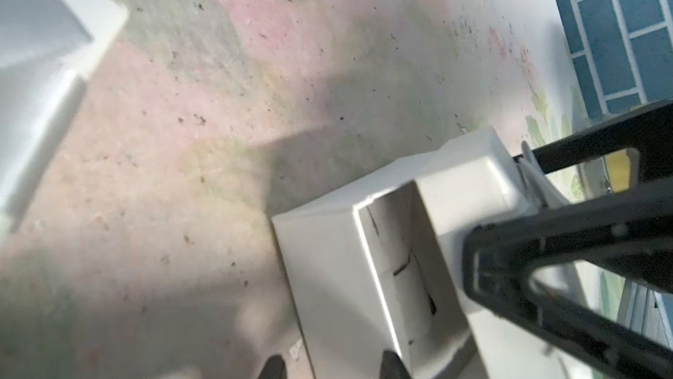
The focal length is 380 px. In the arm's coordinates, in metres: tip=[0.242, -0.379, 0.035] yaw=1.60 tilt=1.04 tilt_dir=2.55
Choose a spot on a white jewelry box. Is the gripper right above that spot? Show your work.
White jewelry box: pixel (318, 307)
Going straight down, the gripper lands at: (286, 348)
Offset right in the picture ≈ 0.004 m
Offset up in the picture ≈ 0.011 m
Picture right, in the arm's axes = (cos(yaw), sin(yaw)) = (cos(1.60), sin(1.60)) = (-0.029, 1.000)
Picture up, in the arm's axes = (-sin(yaw), cos(yaw)) = (-1.000, -0.029)
Move = offset right × picture right + offset up × picture up = 0.004 × (-0.029, 1.000) + 0.011 × (-1.000, -0.029) = (-0.011, 0.004) m
New position = tip + move = (0.242, -0.379) + (-0.011, 0.004) = (0.231, -0.375) m
Distance to move = √((-0.011)² + 0.004²) = 0.012 m
Lined up (within 0.02 m)? 0.012 < 0.02, so yes
